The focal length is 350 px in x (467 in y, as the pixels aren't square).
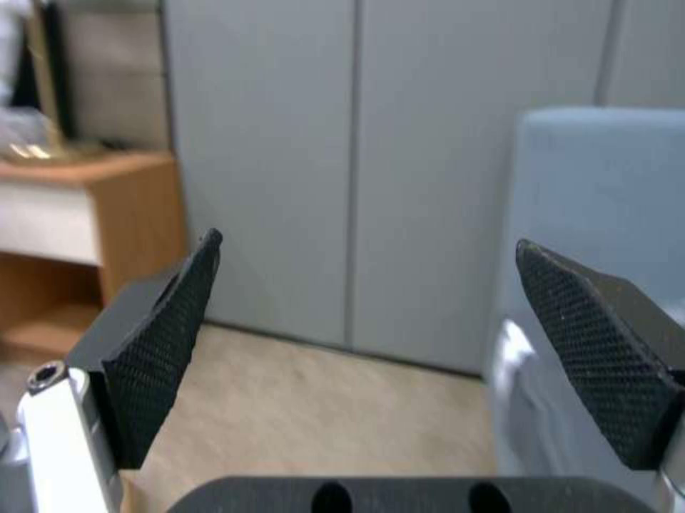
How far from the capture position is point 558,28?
0.721 metres

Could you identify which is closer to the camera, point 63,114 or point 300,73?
point 300,73

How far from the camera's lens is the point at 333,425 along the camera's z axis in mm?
822

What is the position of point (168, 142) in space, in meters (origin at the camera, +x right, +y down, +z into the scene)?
(-0.517, -0.267, 1.016)

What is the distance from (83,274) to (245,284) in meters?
0.579

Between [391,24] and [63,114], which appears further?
[63,114]

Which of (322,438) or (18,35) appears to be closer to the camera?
(322,438)

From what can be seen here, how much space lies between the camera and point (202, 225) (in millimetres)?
1077

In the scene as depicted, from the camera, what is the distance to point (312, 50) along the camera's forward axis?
0.861 metres

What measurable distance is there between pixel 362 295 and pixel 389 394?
216 millimetres

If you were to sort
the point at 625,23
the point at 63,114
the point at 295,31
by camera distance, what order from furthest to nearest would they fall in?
the point at 63,114
the point at 295,31
the point at 625,23

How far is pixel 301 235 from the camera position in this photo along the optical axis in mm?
992

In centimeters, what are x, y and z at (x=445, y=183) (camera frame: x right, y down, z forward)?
(25.3, -14.7, 85.7)

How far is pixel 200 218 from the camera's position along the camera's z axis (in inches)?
41.95

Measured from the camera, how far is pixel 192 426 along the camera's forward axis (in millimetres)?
814

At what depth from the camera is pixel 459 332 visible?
37.06 inches

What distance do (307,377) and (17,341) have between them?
0.802 metres

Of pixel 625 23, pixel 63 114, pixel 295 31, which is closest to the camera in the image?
pixel 625 23

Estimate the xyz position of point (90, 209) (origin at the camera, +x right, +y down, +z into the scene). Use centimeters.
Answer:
(-56.3, -8.9, 76.6)

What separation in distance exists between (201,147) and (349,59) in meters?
0.472

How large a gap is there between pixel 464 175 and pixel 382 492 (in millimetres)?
864

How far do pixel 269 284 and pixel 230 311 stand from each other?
0.545ft

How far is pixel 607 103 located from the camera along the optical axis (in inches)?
28.78
